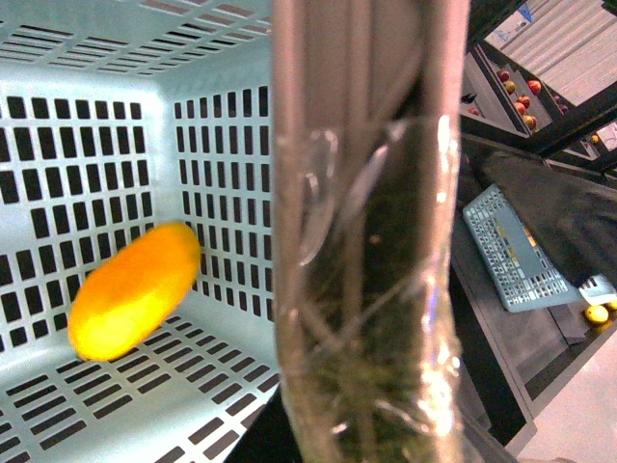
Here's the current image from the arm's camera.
| the spot at pixel (130, 158) distance from the spot at pixel (220, 361) (inches) | 7.2 |
| true distance the spot at pixel (129, 366) to the spot at pixel (99, 411) (inches) | 1.8 |
| range the spot at pixel (164, 366) to the spot at pixel (231, 402) (inches) | 2.6 |
